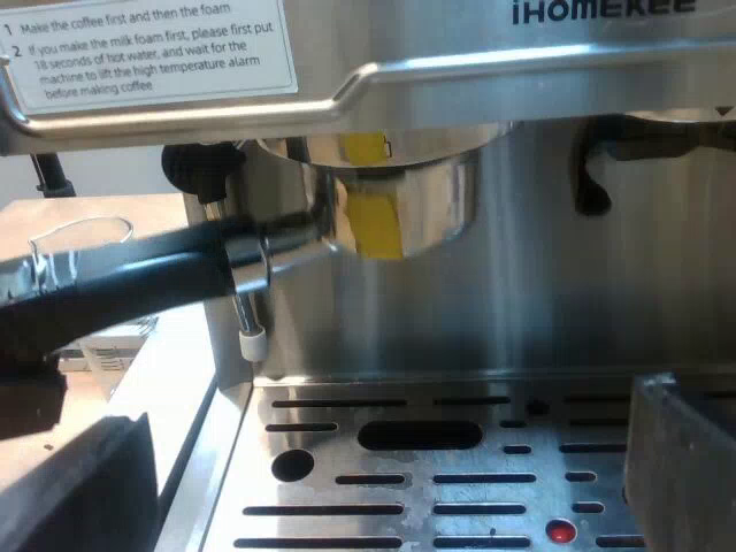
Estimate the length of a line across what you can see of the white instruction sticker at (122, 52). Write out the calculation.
Actual size ≈ 6.8 cm
Edge pixels: (10, 61), (288, 40)
Apparent size = √((288 - 10)² + (61 - 40)²) = 279 px
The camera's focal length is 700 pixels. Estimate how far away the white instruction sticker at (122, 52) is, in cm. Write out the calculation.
Depth = focal length · actual size / apparent size = 700 · 6.8 / 279 = 17.1 cm
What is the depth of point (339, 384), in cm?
35.3
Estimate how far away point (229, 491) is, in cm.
30.0
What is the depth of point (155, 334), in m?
0.42
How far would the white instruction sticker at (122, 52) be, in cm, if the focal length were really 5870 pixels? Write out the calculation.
Depth = focal length · actual size / apparent size = 5870 · 6.8 / 279 = 143.1 cm
